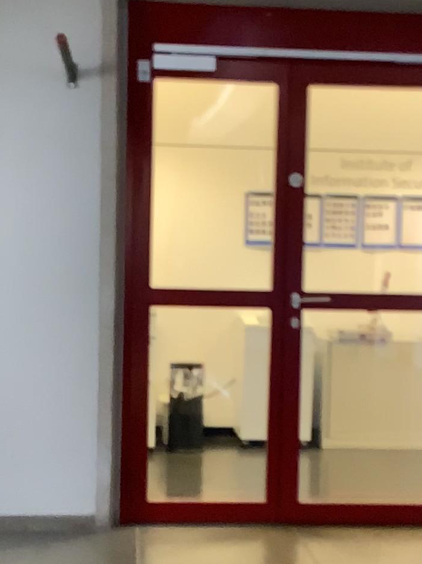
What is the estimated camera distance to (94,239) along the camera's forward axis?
14.0 feet

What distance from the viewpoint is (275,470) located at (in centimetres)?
444

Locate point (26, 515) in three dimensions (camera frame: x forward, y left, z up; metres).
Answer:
(4.23, 0.83, -1.04)

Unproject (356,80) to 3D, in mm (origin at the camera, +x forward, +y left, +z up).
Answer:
(4448, -674, 925)

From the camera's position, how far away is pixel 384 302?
178 inches

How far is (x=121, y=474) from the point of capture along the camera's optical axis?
14.0 ft

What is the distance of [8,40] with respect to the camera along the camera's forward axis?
4235 millimetres

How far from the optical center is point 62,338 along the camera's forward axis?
4253 millimetres

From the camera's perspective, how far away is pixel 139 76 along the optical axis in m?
4.33

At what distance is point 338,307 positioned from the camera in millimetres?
4411

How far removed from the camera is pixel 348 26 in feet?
14.5

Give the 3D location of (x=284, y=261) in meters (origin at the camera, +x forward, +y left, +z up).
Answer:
(4.46, -0.34, 0.09)
